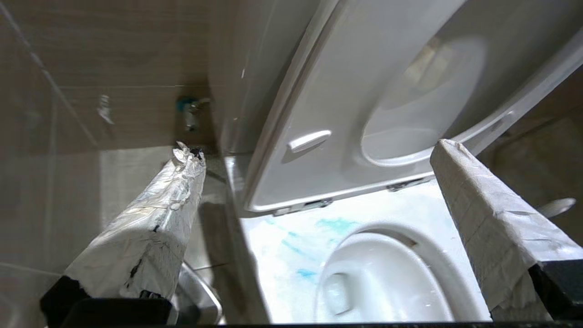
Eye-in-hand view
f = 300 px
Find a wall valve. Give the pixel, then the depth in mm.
(191, 112), 709 mm
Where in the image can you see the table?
not in frame
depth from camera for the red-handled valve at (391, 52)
not in frame
